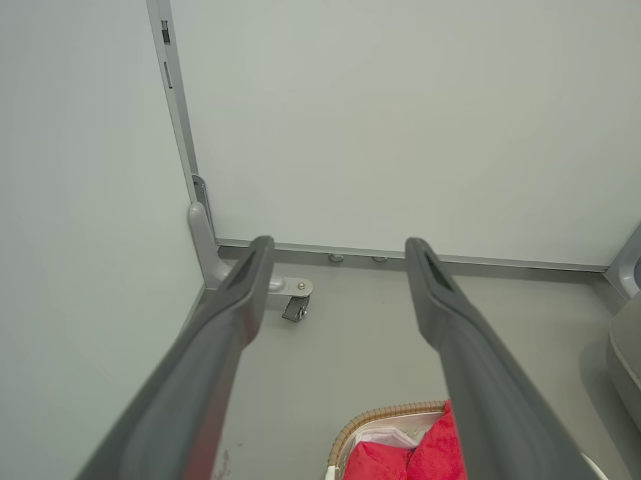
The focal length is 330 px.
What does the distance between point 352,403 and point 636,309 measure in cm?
48.4

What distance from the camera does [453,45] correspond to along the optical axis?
1.546ft

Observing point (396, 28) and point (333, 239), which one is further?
point (333, 239)

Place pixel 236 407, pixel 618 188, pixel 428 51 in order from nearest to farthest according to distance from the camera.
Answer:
pixel 428 51
pixel 236 407
pixel 618 188

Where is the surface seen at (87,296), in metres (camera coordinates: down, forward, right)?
(0.056, 0.325, -0.230)

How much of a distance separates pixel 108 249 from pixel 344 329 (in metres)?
0.452

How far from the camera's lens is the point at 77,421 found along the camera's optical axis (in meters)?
0.323

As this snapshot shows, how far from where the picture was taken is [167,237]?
0.474 meters

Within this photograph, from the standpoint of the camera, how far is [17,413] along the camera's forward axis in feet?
0.828

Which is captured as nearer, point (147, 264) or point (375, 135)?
point (147, 264)

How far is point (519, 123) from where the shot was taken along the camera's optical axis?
54.1 centimetres

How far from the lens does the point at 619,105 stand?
0.510 meters

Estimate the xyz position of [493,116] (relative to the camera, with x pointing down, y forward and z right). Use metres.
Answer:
(-0.213, 0.536, 0.297)

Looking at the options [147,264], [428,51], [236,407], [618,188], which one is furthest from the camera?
[618,188]

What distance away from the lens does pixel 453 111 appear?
53.4 centimetres

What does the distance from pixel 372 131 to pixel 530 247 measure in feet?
1.506

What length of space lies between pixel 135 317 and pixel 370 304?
0.460 meters

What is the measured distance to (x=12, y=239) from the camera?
0.237m

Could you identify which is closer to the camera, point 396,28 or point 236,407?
point 396,28

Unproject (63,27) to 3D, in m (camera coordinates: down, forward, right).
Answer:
(-0.175, 0.255, -0.211)

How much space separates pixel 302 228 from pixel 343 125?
0.786 feet

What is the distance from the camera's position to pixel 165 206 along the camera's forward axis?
460 mm

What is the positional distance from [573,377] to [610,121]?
0.475m
